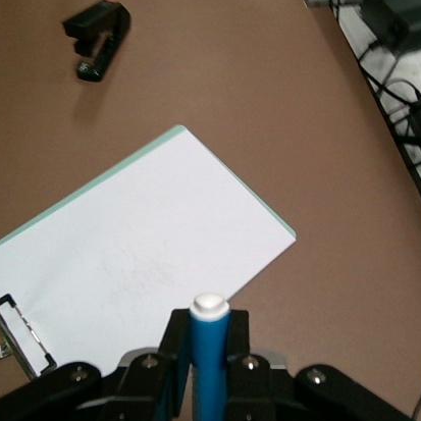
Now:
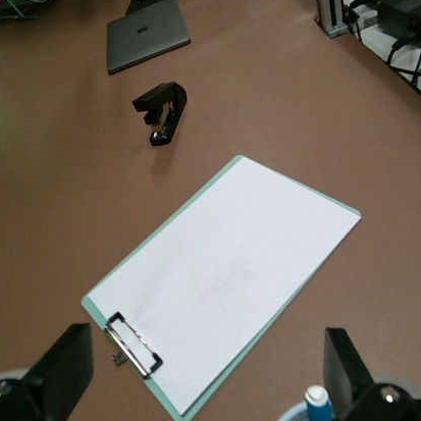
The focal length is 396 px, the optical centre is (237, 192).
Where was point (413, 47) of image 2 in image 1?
[386, 50]
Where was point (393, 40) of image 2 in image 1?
[371, 35]
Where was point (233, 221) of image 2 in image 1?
[162, 209]
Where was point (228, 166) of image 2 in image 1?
[166, 136]
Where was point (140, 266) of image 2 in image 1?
[42, 239]
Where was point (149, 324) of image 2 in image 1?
[45, 316]
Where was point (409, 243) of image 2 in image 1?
[334, 280]
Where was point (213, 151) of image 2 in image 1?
[152, 110]
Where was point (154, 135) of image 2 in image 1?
[82, 66]
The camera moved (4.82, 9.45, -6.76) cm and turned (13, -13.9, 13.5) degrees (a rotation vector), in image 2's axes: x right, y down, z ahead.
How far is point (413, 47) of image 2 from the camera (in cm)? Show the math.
In image 1: (386, 50)
Lens distortion: small
Without the rotation = (386, 50) rotated by (-13, 13.9, -13.5) degrees = (463, 91)
Disparity in x = 463 - 413 = 50 px
Pixels from centre = 463 - 237 = 226 px
Depth = (focal length * move right - pixels from centre * move ahead) / disparity = (396 * 4.82 - 226 * (-6.76)) / 50 = (1908.72 - (-1527.76)) / 50 = 3436.48 / 50 = 68.7 cm
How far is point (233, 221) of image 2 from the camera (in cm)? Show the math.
In image 1: (162, 209)
Lens distortion: small
Without the rotation = (162, 209) rotated by (-13, 13.9, -13.5) degrees = (274, 306)
Disparity in y = 306 - 221 = 85 px
Pixels from centre = 306 - 192 = 114 px
Depth = (focal length * move down - pixels from centre * move ahead) / disparity = (396 * 9.45 - 114 * (-6.76)) / 85 = (3742.2 - (-770.64)) / 85 = 4512.84 / 85 = 53.1 cm
